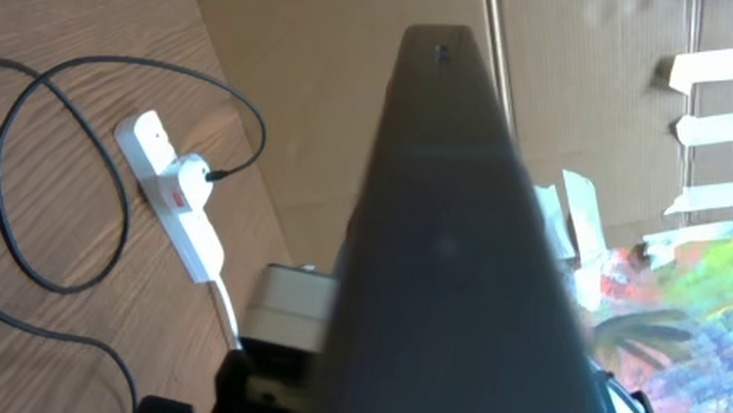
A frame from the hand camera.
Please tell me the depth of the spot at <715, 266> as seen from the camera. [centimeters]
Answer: 105.1 centimeters
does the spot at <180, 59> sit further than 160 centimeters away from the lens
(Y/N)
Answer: N
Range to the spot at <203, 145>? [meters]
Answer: 0.772 meters
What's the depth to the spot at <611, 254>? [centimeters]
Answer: 104.4 centimeters
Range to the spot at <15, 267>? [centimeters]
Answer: 40.5 centimeters
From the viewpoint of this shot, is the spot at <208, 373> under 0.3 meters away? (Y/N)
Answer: N
